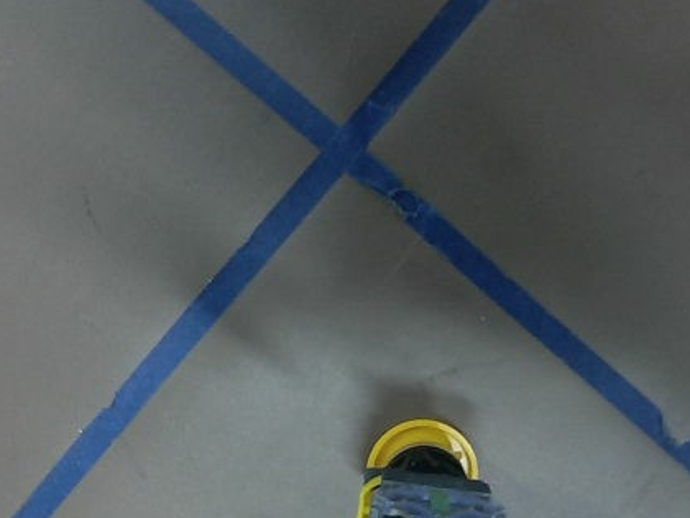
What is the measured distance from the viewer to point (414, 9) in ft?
0.824

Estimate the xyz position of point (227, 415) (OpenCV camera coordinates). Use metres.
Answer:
(-0.041, 0.054, 0.265)

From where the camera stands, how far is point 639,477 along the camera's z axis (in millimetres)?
261

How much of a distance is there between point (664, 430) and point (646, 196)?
0.083 meters

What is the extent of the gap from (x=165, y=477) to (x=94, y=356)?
0.049 metres

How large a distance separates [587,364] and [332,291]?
9.2 cm

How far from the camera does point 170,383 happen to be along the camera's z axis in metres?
0.265

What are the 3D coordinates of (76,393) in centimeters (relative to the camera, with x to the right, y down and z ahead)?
(-9.1, 4.6, 26.7)

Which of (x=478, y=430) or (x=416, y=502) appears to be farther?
(x=478, y=430)

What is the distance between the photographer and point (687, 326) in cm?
25.5

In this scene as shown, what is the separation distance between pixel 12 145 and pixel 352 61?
0.113 m

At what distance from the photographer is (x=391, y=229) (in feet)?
0.844

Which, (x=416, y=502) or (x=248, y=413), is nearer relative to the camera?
(x=416, y=502)

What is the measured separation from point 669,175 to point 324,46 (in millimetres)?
122

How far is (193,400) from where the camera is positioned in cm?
26.5

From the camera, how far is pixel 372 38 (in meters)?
0.253

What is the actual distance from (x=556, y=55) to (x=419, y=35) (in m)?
0.045

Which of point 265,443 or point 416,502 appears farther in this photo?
point 265,443

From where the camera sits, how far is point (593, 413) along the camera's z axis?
0.259 m

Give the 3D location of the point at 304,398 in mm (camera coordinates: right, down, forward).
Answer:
(-14, 48, 263)

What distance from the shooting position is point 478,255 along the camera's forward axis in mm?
257
